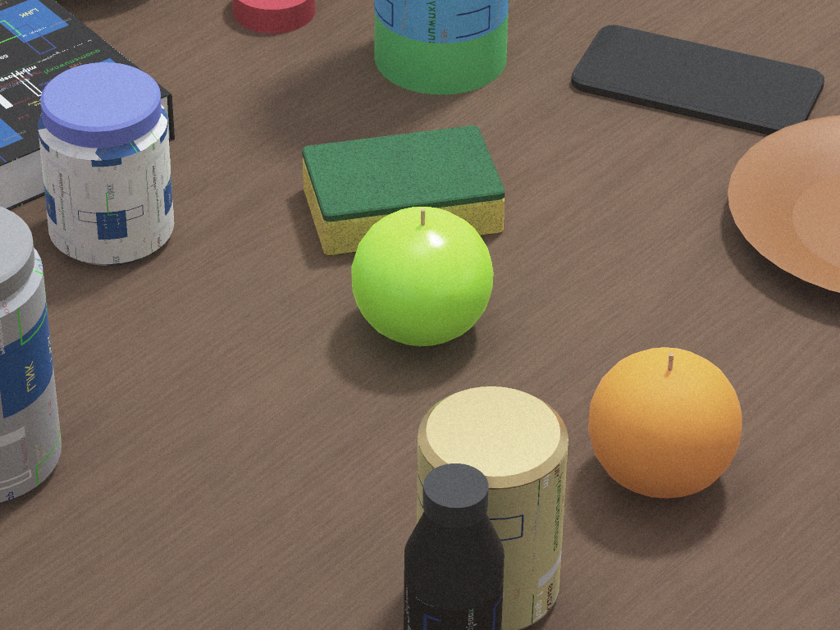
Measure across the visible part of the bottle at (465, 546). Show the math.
Physical size ≈ 4.5 cm
Edges: (405, 546), (502, 546)
Size in the image = 502 - 405 = 97 px
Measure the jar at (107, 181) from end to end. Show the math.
Physical size ≈ 11.9 cm
Edges: (96, 63), (116, 264)
Size in the image = √((116 - 96)² + (264 - 63)²) = 202 px
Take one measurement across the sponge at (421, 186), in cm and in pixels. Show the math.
Physical size ≈ 11.7 cm
Edges: (308, 202), (499, 176)
Size in the image = √((499 - 308)² + (202 - 176)²) = 193 px
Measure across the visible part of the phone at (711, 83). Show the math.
Physical size ≈ 15.6 cm
Edges: (583, 55), (813, 106)
Size in the image = √((813 - 583)² + (106 - 55)²) = 236 px
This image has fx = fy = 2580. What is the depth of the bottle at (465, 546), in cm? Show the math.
Distance = focal length × physical size / size in the image = 2580 × 4.5 / 97 = 119.7 cm
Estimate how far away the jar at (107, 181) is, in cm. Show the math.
Distance = focal length × physical size / size in the image = 2580 × 11.9 / 202 = 152.0 cm
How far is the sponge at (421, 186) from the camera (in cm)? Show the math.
Distance = focal length × physical size / size in the image = 2580 × 11.7 / 193 = 156.4 cm
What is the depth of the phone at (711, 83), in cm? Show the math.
Distance = focal length × physical size / size in the image = 2580 × 15.6 / 236 = 170.5 cm
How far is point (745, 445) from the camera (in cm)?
142.4
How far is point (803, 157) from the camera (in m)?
1.61
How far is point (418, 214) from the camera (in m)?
1.46
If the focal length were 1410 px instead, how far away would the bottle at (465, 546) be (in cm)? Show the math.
Distance = focal length × physical size / size in the image = 1410 × 4.5 / 97 = 65.4 cm
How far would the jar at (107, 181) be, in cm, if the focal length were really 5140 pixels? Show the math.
Distance = focal length × physical size / size in the image = 5140 × 11.9 / 202 = 302.8 cm
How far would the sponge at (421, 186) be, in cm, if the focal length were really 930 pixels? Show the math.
Distance = focal length × physical size / size in the image = 930 × 11.7 / 193 = 56.4 cm
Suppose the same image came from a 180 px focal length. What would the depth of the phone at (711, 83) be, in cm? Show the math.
Distance = focal length × physical size / size in the image = 180 × 15.6 / 236 = 11.9 cm
